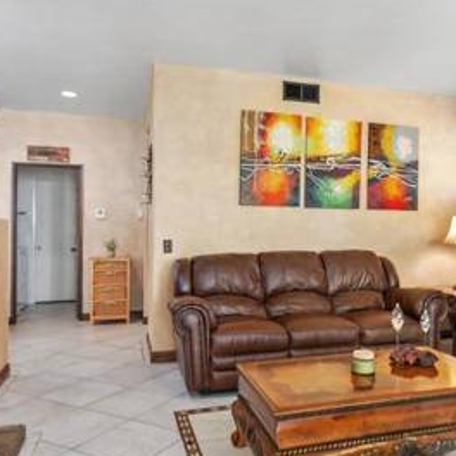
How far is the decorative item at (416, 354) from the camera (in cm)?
248.8
